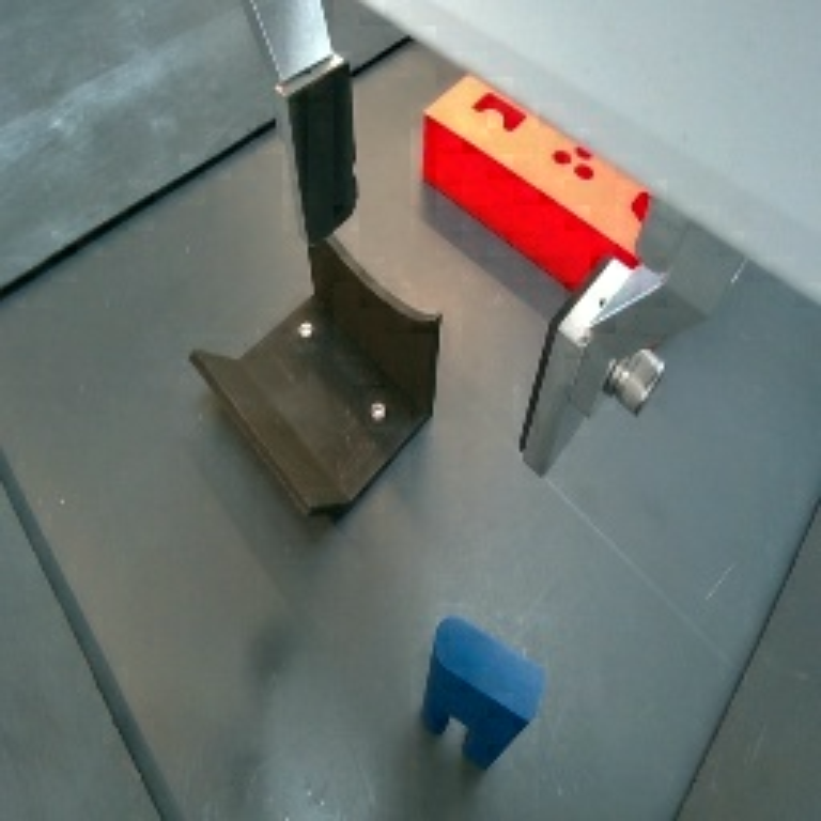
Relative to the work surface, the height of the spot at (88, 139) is 38 mm.
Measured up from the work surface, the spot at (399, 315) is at 60 mm.
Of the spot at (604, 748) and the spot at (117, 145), the spot at (117, 145) is higher.
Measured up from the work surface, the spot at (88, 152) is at 34 mm.
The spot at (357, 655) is 0 mm above the work surface.
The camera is 285 mm above the work surface.
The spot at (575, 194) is 50 mm above the work surface.
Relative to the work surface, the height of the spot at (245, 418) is 37 mm.
